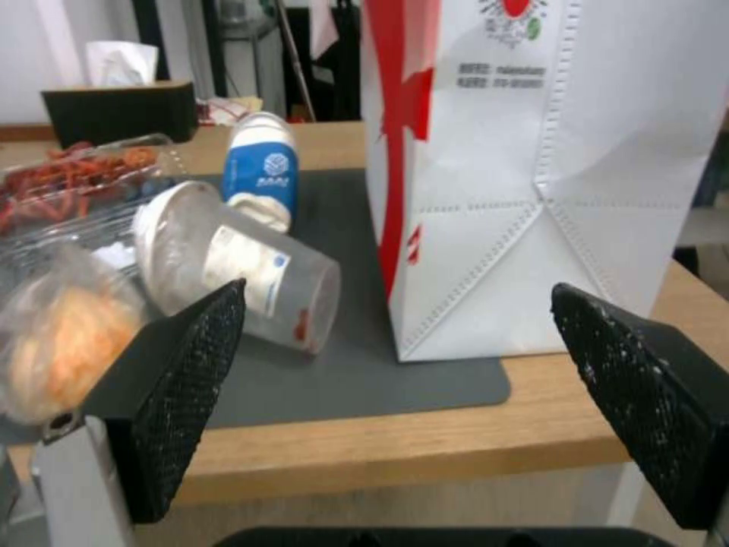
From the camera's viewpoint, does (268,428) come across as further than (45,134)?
No

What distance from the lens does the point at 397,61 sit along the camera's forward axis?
0.251m

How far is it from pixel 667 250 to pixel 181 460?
0.307 m

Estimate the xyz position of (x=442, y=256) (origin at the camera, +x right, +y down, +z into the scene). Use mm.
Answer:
(52, -8, 250)

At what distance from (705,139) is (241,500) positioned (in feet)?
1.106

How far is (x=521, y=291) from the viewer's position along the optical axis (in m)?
0.263

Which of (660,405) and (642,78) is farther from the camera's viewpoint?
(642,78)

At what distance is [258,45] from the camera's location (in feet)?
5.907

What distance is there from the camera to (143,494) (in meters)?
0.074

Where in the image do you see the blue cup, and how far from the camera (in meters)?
(261,171), 0.442 meters

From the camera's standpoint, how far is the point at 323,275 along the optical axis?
27.9 centimetres

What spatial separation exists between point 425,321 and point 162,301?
0.678 ft

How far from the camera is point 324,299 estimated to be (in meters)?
0.288

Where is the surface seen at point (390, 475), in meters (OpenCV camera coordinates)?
(0.015, 0.095, 0.229)

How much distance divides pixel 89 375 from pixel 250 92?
5.742 ft

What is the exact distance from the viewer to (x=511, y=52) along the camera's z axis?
0.206 meters

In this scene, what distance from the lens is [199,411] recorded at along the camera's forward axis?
94mm

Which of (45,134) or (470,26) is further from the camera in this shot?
(45,134)
